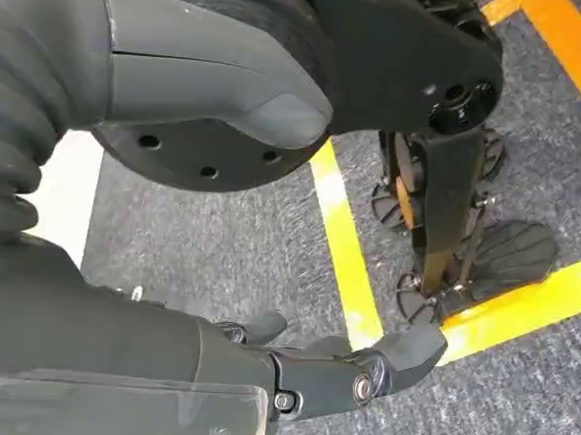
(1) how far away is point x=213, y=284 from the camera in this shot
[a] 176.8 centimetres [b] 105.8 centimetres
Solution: b
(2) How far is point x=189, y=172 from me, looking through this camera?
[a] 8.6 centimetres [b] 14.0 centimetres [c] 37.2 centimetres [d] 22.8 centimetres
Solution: d
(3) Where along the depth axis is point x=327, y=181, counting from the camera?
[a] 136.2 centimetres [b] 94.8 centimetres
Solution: b
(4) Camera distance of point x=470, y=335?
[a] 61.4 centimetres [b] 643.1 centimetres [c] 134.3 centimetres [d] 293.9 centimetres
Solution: a
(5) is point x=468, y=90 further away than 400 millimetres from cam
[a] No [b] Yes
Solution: a
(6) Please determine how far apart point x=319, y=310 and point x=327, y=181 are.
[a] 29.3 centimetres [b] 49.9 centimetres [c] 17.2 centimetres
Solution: a
